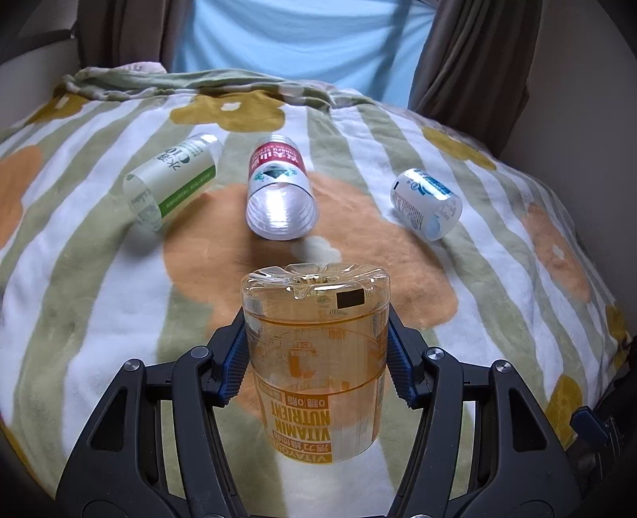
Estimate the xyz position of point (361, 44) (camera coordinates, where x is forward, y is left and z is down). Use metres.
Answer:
(0.795, -0.188, -0.874)

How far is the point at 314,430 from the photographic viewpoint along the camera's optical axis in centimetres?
7.7

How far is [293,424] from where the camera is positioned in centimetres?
7.9

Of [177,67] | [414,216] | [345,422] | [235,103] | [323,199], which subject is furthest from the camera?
[177,67]

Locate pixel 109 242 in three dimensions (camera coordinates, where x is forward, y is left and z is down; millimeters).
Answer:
(167, 194, -2)

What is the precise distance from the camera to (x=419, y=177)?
260mm

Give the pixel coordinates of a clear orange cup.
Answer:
(319, 359)

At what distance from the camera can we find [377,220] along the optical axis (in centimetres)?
27.0

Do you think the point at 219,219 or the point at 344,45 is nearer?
the point at 219,219

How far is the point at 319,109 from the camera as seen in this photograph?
0.518 metres

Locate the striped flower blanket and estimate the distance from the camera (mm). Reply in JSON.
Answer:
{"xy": [498, 247], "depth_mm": 298}

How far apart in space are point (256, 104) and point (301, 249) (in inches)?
15.58

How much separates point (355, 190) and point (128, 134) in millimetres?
391

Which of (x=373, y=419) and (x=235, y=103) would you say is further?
(x=235, y=103)

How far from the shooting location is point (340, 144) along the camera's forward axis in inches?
16.11

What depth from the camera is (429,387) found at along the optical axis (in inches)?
2.53

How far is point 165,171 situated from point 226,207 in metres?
0.075

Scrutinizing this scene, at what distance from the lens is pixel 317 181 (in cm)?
31.3

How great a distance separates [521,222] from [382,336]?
49.6cm
